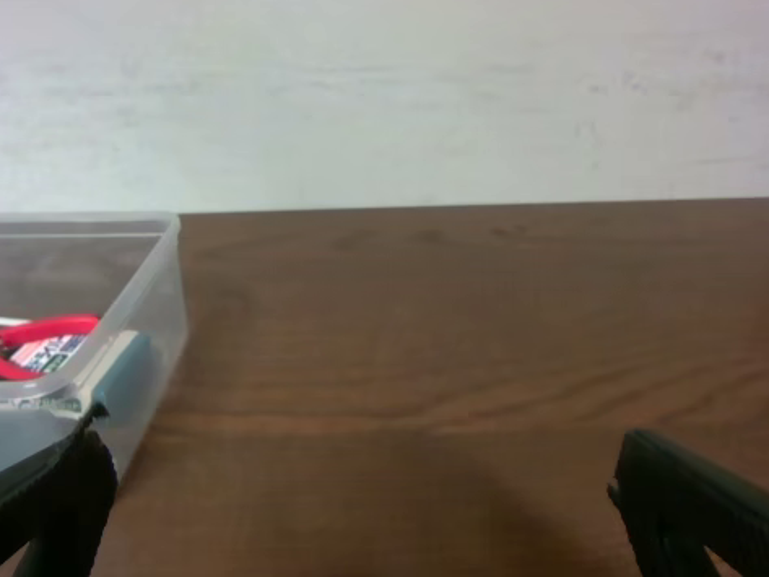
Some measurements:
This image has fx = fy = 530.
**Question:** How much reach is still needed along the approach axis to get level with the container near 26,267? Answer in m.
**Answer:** 0.299 m

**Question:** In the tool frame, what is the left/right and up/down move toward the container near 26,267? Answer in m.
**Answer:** Left: 0.259 m; down: 0.086 m

